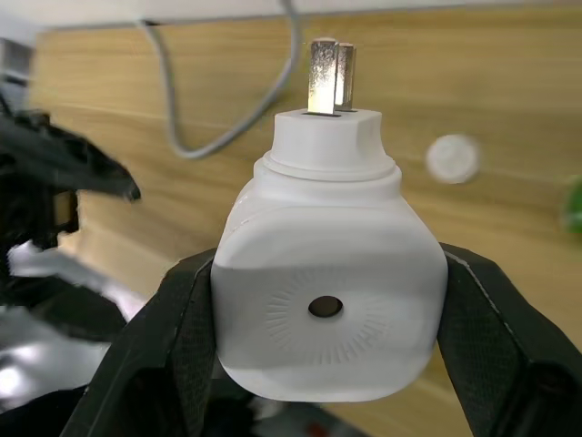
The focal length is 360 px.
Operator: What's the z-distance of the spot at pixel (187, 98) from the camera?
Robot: That's 37 cm.
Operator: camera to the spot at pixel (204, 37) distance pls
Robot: Approximately 36 cm.
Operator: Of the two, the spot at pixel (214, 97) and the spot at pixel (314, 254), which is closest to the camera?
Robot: The spot at pixel (314, 254) is closer to the camera.
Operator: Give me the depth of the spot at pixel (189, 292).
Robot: The camera is 7 cm from the spot at pixel (189, 292).
